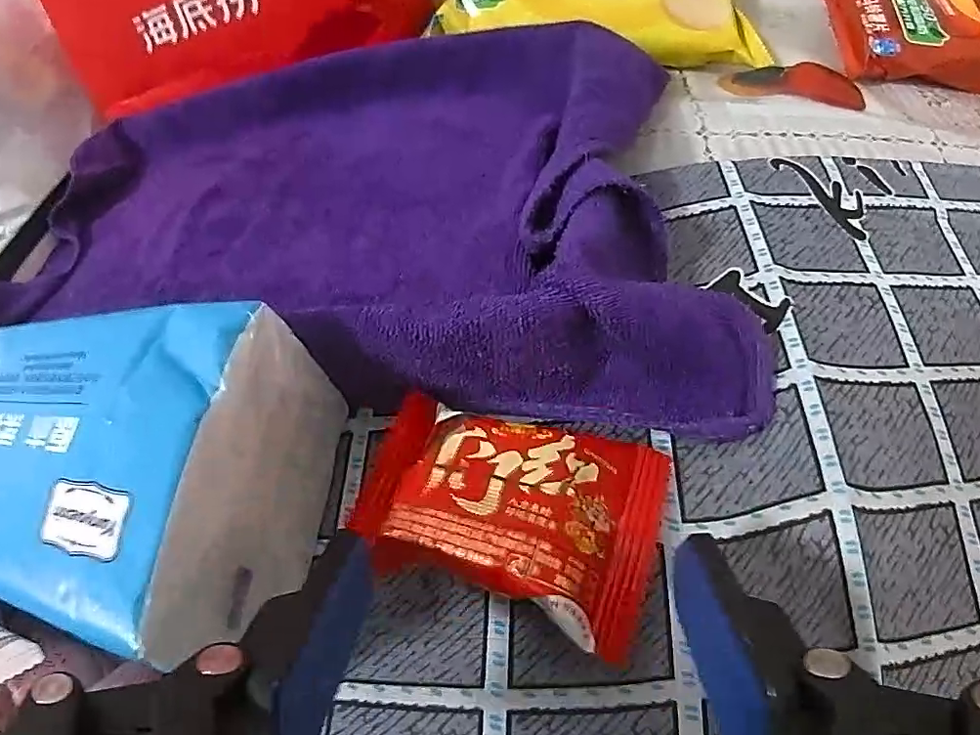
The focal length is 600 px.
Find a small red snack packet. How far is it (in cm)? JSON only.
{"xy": [551, 515], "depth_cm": 13.0}
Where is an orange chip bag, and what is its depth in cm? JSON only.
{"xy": [904, 17], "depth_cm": 24.6}
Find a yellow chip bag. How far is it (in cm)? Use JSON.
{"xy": [670, 3], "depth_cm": 26.8}
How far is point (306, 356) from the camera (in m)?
0.151
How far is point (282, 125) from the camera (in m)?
0.300
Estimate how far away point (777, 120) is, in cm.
24.2
